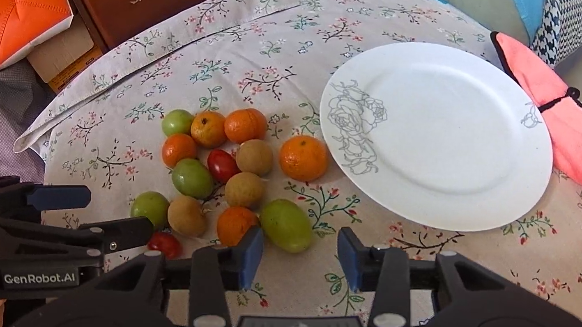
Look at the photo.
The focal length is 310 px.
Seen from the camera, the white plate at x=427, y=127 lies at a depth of 24 cm.
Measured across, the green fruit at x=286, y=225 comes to 4 cm.
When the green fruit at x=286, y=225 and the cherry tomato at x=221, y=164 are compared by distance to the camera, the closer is the green fruit.
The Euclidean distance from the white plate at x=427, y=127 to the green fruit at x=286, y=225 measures 14 cm.
